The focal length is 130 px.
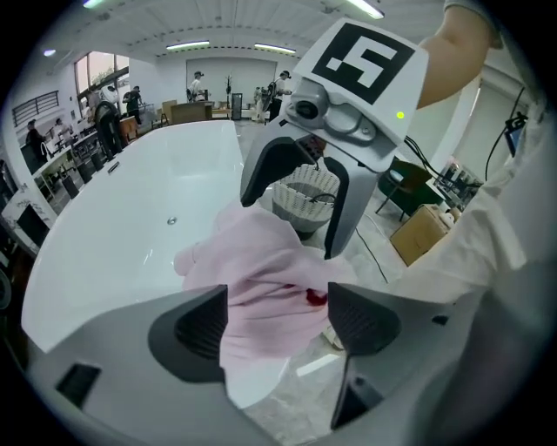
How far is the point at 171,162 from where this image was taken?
36.43 inches

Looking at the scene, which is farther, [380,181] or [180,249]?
[380,181]

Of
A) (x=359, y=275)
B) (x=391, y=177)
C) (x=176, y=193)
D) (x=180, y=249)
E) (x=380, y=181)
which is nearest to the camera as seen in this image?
(x=180, y=249)

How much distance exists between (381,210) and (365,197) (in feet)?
5.759

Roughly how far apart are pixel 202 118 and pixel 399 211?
2989 millimetres

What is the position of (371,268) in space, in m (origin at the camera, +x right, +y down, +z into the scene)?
(0.687, 0.349, 0.826)

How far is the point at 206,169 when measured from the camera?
108.2cm

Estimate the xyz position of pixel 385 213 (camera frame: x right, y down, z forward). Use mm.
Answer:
(1322, -99, 1350)

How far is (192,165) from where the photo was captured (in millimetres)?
1024

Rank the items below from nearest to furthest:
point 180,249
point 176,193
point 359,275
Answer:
point 180,249, point 359,275, point 176,193

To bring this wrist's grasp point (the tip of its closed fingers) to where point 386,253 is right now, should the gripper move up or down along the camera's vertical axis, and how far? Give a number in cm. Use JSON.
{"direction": "down", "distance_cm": 22.0}

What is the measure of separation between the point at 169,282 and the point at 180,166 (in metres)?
1.015

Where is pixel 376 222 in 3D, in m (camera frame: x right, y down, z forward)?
(1.030, 0.007, 1.196)

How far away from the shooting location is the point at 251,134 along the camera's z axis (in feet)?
8.934

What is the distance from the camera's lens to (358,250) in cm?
92.0

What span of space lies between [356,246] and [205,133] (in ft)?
5.203

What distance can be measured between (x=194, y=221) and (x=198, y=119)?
1560mm

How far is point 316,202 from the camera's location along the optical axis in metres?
0.573

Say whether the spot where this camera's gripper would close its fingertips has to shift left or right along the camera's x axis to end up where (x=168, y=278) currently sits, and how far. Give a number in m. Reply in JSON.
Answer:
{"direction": "left", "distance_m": 0.564}

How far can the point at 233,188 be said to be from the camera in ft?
3.235

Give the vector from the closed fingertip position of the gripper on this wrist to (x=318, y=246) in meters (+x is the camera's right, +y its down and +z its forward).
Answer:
(0.272, 0.116, 0.773)

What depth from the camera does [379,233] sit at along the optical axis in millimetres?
1094

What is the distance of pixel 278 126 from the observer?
12.0 centimetres

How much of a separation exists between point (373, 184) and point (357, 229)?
3.792ft

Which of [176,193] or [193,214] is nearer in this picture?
[193,214]

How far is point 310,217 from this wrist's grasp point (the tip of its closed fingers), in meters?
0.587

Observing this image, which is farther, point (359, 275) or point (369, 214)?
point (369, 214)
